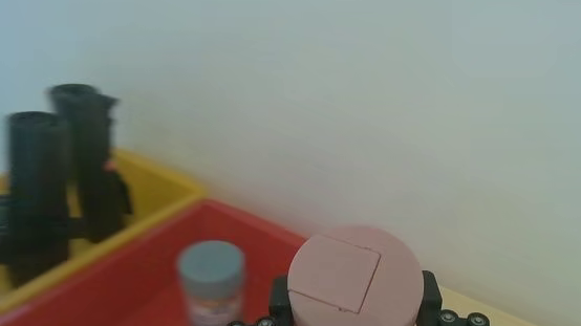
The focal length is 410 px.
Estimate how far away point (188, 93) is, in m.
0.42
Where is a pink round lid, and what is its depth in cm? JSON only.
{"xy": [354, 277], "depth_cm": 15.7}
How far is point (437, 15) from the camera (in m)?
0.28
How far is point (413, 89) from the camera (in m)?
0.31
